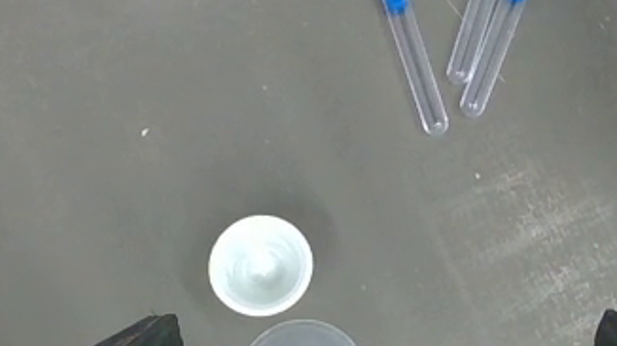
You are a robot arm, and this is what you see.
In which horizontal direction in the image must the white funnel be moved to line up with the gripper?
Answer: right
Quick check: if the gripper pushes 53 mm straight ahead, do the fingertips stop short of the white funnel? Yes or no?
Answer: yes
